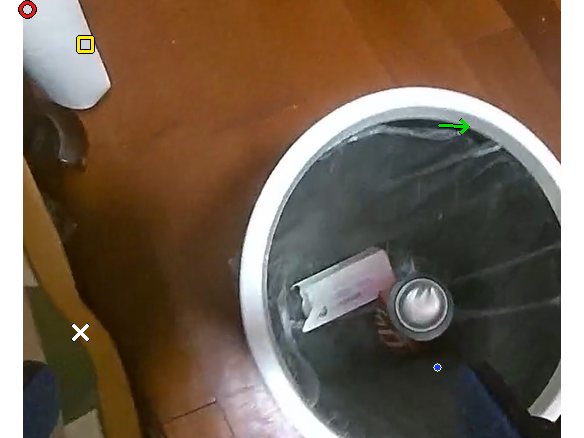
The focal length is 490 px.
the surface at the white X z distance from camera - 251 millimetres
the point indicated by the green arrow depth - 320 millimetres
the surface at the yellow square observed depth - 458 millimetres
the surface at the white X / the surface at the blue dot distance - 313 millimetres
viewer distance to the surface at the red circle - 363 millimetres
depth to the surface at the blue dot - 423 millimetres
